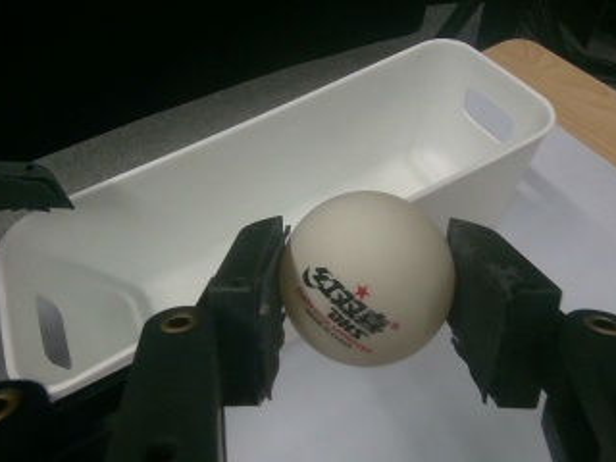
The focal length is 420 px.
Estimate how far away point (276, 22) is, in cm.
120.5
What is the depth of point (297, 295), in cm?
8.8
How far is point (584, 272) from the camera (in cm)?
26.6
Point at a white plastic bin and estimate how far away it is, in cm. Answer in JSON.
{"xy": [424, 129], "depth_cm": 30.8}
